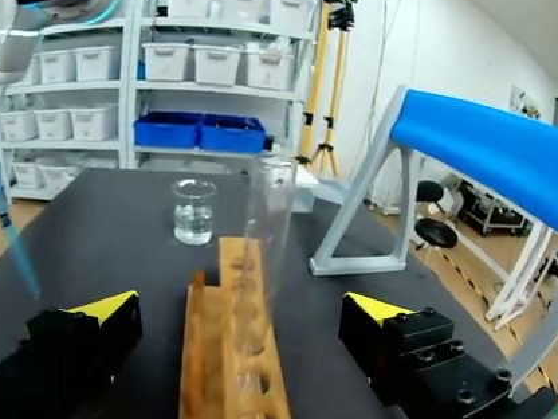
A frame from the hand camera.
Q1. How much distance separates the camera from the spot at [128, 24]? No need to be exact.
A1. The camera is 1.3 m from the spot at [128, 24].

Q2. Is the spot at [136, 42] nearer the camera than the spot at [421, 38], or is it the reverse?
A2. Going with the spot at [136, 42].

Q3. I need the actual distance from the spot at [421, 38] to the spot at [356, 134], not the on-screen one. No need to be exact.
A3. Straight line: 1.3 m.

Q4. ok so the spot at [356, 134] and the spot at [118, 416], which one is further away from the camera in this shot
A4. The spot at [356, 134], by depth.

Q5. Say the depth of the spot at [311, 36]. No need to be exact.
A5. 1.6 m, roughly.

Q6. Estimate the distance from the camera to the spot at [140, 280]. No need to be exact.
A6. 0.3 m, roughly.

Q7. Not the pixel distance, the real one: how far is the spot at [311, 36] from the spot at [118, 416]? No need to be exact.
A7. About 1.9 m apart.

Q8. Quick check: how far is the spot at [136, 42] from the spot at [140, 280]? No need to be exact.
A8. Roughly 1.7 m in a straight line.

